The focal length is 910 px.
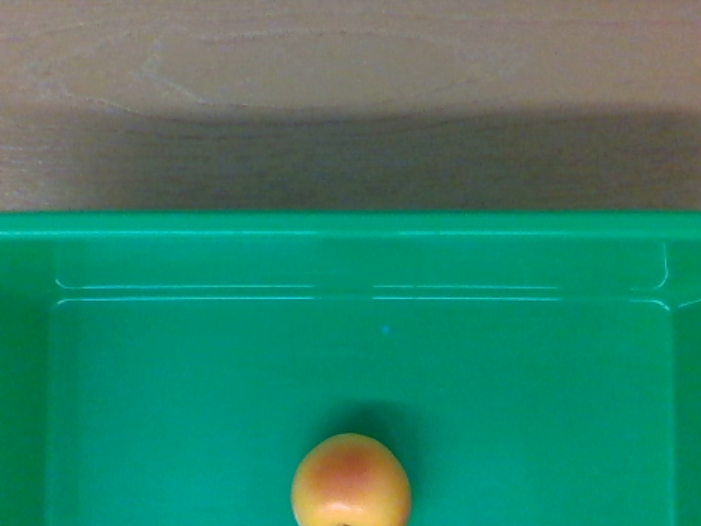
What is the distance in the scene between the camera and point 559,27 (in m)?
0.52

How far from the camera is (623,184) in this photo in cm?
51.6

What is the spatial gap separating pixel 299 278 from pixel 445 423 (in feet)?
0.37

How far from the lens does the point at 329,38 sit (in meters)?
0.52

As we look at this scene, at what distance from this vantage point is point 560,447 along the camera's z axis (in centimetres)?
50.4

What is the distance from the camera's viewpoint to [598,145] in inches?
20.35

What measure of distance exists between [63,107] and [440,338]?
249 mm

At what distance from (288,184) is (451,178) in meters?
0.09

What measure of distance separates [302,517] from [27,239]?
191mm

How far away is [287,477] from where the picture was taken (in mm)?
503

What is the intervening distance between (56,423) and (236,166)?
0.574 ft

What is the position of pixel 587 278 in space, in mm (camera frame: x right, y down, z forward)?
(122, 8, 480)

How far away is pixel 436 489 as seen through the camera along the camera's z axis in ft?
1.65

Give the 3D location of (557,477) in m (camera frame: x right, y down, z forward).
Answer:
(0.113, 0.117, 0.503)

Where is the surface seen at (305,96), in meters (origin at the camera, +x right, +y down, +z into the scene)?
(-0.025, -0.093, 0.518)

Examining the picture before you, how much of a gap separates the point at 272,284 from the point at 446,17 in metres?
0.18

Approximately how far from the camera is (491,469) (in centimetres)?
50.3

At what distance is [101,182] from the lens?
20.32 inches
